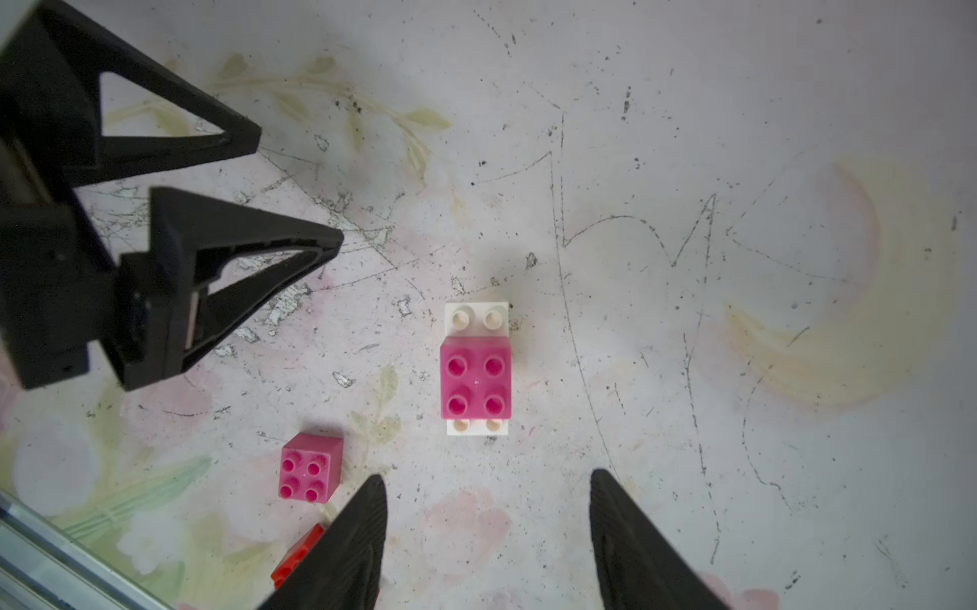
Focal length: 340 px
* **axial distance tip to the loose pink brick at (309, 467):** 8.4 centimeters
* **TCP advance needed to reach the white rectangle at (477, 315):** 8.5 centimeters
* **end effector tip to the pink square at (475, 378) distance:** 5.6 centimeters
